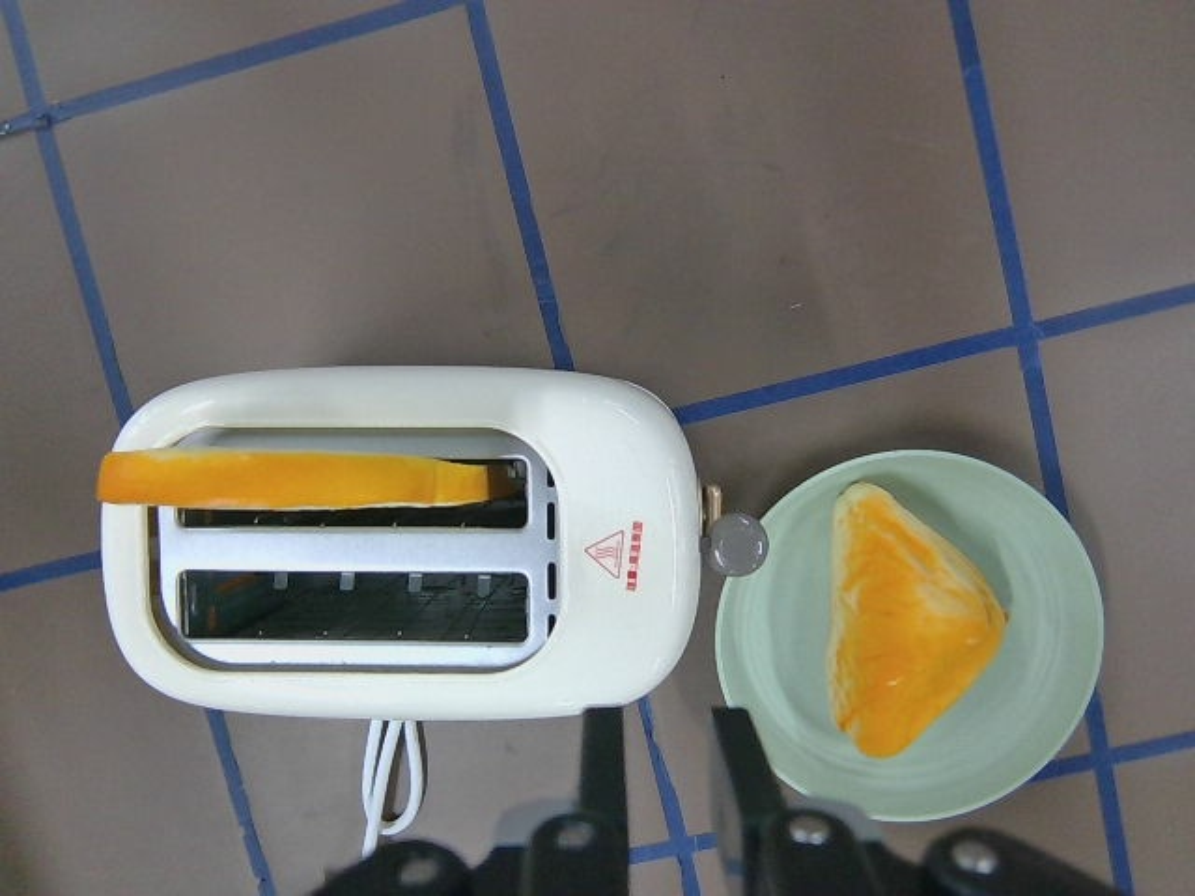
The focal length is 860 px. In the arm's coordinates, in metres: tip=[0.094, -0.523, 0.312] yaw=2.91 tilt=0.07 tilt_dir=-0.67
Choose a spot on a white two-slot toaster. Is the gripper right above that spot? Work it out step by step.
White two-slot toaster: at (615, 450)
Spot straight below the gripper: (664, 586)
Gap right in the picture: about -0.018 m
Gap up in the picture: about 0.049 m
Picture right, in the arm's axes = (cos(yaw), sin(yaw)) = (cos(2.91), sin(2.91)) = (-0.973, 0.230)
Picture up, in the arm's axes = (-sin(yaw), cos(yaw)) = (-0.230, -0.973)
Move = gap right * picture right + gap up * picture up = -0.018 * (-0.973, 0.230) + 0.049 * (-0.230, -0.973) = (0.006, -0.052) m
Goal = tip + move = (0.094, -0.523) + (0.006, -0.052) = (0.100, -0.575) m
Length of the move = sqrt(0.006^2 + (-0.052)^2) = 0.052 m
Lined up (within 0.02 m)? 0.052 >= 0.02, so no
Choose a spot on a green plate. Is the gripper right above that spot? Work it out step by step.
Green plate: at (785, 654)
Spot straight below the gripper: (664, 586)
Gap right in the picture: about 0.066 m
Gap up in the picture: about -0.076 m
Picture right, in the arm's axes = (cos(yaw), sin(yaw)) = (cos(2.91), sin(2.91)) = (-0.973, 0.230)
Picture up, in the arm's axes = (-sin(yaw), cos(yaw)) = (-0.230, -0.973)
Move = gap right * picture right + gap up * picture up = 0.066 * (-0.973, 0.230) + (-0.076) * (-0.230, -0.973) = (-0.047, 0.089) m
Goal = tip + move = (0.094, -0.523) + (-0.047, 0.089) = (0.047, -0.434) m
Length of the move = sqrt((-0.047)^2 + 0.089^2) = 0.101 m
Lined up (within 0.02 m)? 0.101 >= 0.02, so no
